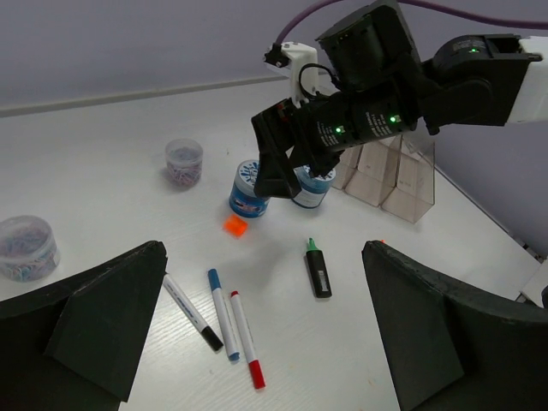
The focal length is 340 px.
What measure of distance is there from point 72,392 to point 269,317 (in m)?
0.377

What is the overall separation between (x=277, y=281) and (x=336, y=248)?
125 mm

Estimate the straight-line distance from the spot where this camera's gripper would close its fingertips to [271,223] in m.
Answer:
0.400

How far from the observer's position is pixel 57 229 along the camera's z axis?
43.9 centimetres

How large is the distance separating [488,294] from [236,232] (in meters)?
0.442

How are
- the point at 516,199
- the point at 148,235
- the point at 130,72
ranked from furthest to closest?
the point at 516,199 > the point at 130,72 > the point at 148,235

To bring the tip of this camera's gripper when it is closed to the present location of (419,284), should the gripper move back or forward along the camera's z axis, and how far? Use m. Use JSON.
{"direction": "back", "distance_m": 0.056}

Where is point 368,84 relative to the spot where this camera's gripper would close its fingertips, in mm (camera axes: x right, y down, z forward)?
(89, -130, 151)

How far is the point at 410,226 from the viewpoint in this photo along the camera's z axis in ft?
2.101

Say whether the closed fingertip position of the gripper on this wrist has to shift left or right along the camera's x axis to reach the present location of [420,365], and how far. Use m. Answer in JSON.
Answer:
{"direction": "right", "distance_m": 0.046}

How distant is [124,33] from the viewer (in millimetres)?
590

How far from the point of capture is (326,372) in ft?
1.389

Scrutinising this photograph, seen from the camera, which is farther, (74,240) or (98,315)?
(74,240)

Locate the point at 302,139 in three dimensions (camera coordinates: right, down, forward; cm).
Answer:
(2.9, -7.8, 36.9)

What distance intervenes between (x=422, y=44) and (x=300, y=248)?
1.984 ft

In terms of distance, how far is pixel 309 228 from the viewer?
0.567 metres

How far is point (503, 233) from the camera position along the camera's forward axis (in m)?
0.712

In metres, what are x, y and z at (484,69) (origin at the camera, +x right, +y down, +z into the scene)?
(0.165, -0.111, 0.262)

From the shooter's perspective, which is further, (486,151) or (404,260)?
(486,151)

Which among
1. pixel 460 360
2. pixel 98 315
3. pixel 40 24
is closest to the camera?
pixel 460 360

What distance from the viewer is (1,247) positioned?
1.160 ft

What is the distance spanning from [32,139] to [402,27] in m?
0.545

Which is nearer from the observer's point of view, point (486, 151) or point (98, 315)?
point (98, 315)

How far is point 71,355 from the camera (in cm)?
8.4

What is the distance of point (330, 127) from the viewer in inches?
13.83

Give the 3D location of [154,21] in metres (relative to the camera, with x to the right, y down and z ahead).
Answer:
(-0.222, -0.344, 0.605)

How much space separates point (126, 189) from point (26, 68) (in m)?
0.270
